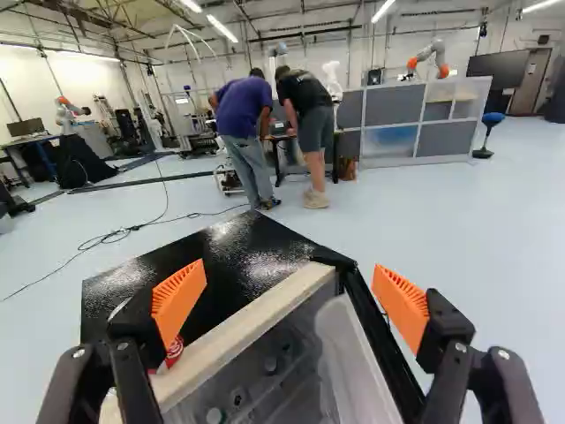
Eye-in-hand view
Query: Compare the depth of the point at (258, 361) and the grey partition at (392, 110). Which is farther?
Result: grey partition at (392, 110)
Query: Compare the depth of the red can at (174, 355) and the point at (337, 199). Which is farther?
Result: point at (337, 199)
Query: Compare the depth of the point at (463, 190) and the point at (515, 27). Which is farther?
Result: point at (515, 27)
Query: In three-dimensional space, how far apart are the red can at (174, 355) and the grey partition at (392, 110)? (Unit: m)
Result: 3.9
